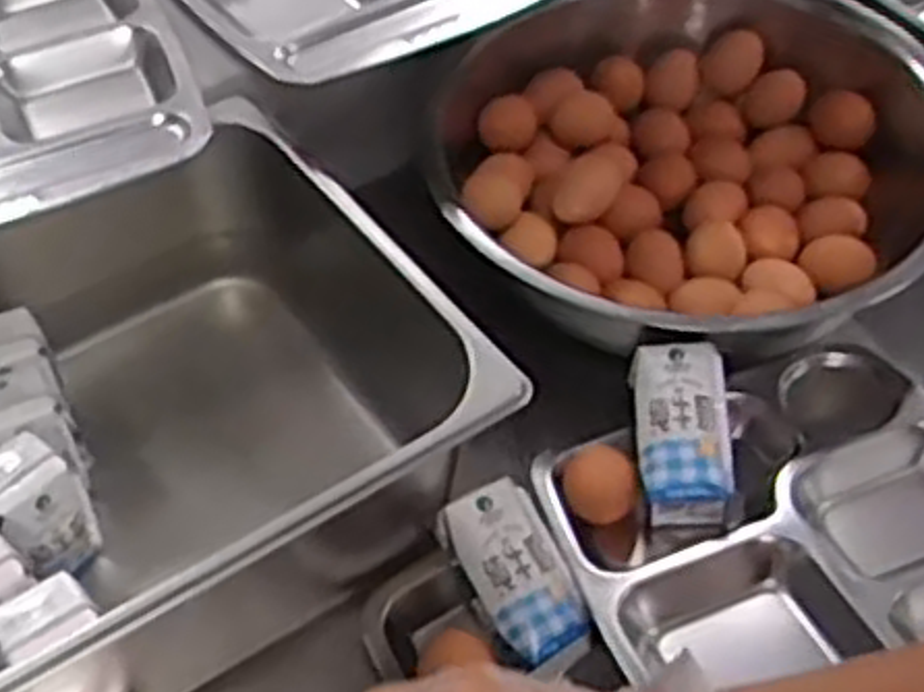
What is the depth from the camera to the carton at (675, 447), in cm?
73.7
